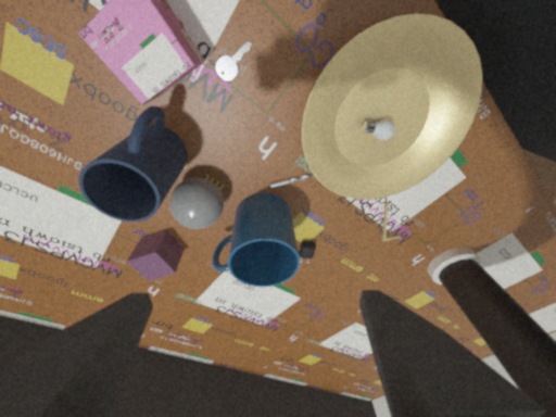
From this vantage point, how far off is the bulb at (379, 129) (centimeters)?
Approximately 26.7 centimeters

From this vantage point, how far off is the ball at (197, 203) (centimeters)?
Approximately 26.7 centimeters

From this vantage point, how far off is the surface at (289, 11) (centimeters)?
Approximately 21.9 centimeters

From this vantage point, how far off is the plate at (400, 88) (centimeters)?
Approximately 26.0 centimeters

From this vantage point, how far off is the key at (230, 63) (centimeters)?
Approximately 23.7 centimeters

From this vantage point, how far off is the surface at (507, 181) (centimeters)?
Approximately 35.0 centimeters

